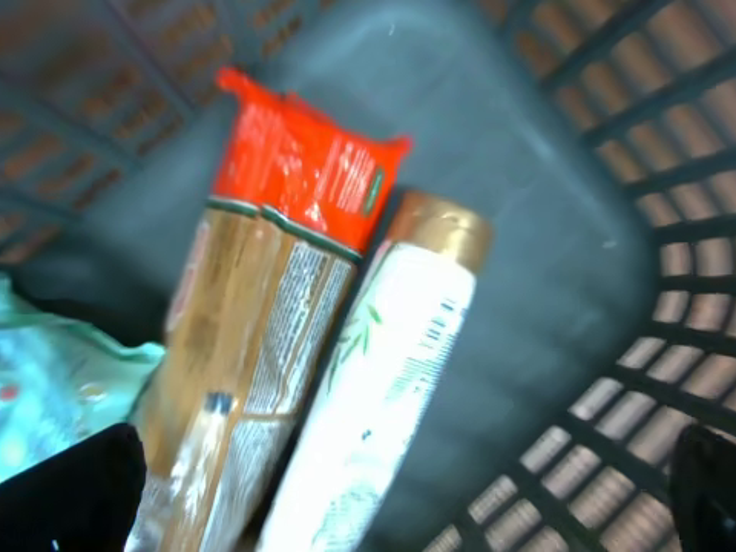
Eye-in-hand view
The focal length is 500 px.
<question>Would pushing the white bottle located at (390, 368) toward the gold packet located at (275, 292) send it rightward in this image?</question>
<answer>No.</answer>
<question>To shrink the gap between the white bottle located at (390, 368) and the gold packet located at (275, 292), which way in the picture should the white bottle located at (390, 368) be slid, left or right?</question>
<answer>Left.</answer>
